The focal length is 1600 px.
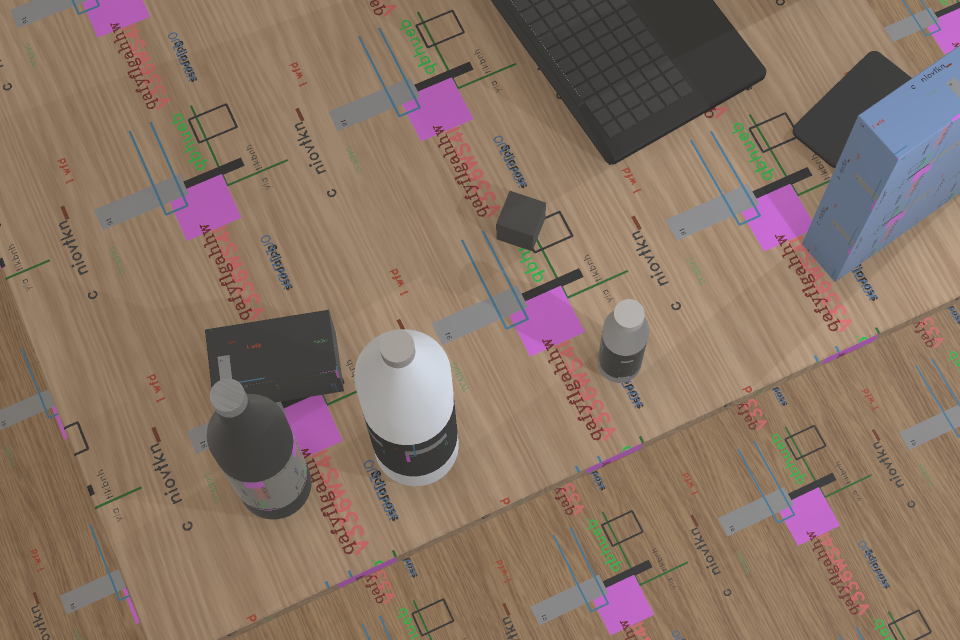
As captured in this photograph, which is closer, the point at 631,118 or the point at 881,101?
the point at 881,101

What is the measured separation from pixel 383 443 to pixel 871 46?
2.459ft

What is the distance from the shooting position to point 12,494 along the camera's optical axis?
2339 millimetres

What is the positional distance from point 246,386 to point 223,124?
13.48 inches

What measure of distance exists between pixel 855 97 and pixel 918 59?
2.758 ft

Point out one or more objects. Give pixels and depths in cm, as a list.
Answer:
- phone [846,104]: 178.8 cm
- box [278,356]: 162.9 cm

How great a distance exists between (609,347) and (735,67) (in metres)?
0.403

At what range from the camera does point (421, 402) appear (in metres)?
1.424

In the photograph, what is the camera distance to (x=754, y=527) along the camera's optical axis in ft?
7.557

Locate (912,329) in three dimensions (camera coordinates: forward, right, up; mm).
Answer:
(2405, 650, -14)

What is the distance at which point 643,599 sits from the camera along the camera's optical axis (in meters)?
2.270

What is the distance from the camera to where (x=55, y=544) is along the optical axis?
2.312 metres

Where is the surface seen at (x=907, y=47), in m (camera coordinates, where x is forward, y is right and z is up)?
(2.572, 0.688, 0.438)

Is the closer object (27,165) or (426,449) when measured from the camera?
(426,449)

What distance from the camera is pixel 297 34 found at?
184.0cm

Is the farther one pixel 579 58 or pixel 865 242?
pixel 579 58

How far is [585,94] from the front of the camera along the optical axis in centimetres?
179.2

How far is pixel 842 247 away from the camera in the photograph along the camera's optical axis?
1.654 metres
